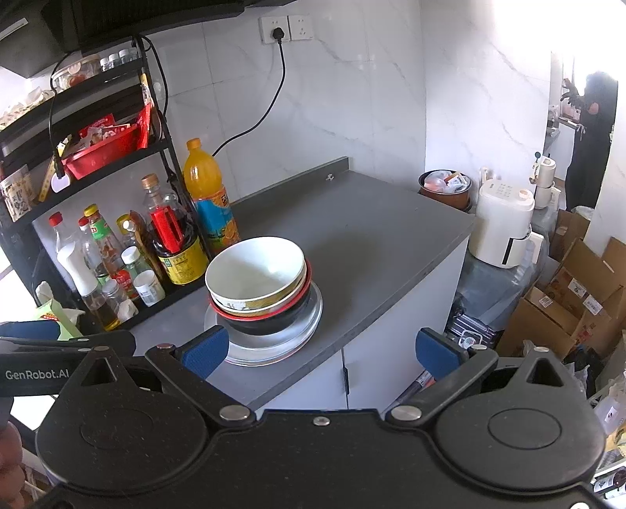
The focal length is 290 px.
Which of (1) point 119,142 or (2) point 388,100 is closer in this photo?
(1) point 119,142

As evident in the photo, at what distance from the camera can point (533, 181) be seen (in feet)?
3.10

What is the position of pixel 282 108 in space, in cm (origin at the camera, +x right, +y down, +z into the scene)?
(-11.3, -43.6, 76.4)

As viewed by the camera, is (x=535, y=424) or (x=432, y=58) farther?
(x=432, y=58)

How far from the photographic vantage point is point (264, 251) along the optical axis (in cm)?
48.9

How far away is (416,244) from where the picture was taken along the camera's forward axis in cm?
64.4

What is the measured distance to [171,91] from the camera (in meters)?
0.55

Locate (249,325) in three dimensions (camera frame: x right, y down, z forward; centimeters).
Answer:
(-10.3, 9.4, 40.0)

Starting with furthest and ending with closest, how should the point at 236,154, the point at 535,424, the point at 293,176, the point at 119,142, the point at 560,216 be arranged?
the point at 560,216 > the point at 293,176 > the point at 236,154 > the point at 119,142 > the point at 535,424

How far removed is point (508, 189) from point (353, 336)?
0.76 meters

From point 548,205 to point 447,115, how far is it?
2.282ft

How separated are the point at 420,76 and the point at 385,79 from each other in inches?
10.01

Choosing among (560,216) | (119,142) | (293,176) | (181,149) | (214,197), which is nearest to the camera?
(119,142)

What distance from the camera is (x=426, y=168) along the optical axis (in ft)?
4.50

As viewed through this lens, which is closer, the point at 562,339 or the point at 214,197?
the point at 214,197

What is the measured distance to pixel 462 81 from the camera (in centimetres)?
97.4

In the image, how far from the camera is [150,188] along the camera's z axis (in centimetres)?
47.7

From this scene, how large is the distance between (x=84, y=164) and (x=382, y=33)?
1.05 meters

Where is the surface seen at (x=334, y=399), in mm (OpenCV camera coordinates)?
(29, 314, 599)

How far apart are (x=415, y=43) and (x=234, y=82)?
0.85 m

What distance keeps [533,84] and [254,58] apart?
1004 millimetres

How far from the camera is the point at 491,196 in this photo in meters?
0.79

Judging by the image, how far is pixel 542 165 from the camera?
1003mm
